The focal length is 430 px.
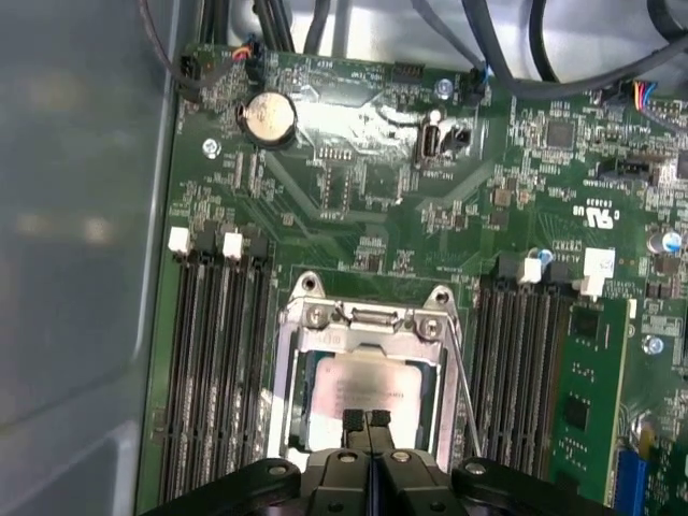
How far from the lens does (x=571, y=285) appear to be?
16.9cm

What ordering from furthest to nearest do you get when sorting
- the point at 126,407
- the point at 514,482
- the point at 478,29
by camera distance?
the point at 126,407
the point at 478,29
the point at 514,482

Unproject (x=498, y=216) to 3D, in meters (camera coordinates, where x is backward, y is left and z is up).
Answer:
(-0.179, -0.066, 0.019)

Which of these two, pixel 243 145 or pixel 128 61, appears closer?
pixel 128 61

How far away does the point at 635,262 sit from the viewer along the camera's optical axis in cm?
18.0

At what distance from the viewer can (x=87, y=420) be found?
0.454ft

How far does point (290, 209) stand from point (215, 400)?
0.278ft

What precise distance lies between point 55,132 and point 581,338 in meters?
0.18

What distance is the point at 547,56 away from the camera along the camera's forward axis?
0.19 m

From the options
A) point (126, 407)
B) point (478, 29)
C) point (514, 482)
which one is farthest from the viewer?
point (126, 407)

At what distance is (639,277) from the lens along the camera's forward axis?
0.18m

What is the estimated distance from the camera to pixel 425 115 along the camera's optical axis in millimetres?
179

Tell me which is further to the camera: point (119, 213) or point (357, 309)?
point (357, 309)

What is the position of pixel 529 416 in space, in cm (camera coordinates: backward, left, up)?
(-17.5, -7.8, -6.3)

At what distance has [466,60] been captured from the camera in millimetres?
192

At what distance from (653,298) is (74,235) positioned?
0.718 ft

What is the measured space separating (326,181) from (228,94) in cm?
5.5

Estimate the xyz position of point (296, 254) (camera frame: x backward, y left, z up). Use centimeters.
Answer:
(-17.8, 1.9, 0.4)

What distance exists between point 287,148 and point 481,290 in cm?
10.0

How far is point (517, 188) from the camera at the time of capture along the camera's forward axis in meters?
0.18

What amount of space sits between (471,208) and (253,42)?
0.355ft

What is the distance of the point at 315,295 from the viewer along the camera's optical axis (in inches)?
6.95

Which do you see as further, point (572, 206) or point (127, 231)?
point (572, 206)
